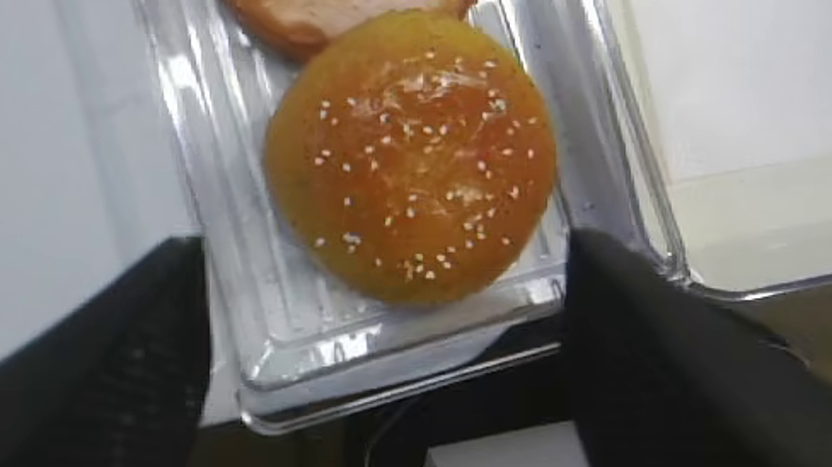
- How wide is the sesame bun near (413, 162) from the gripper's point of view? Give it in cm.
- 8.3 cm
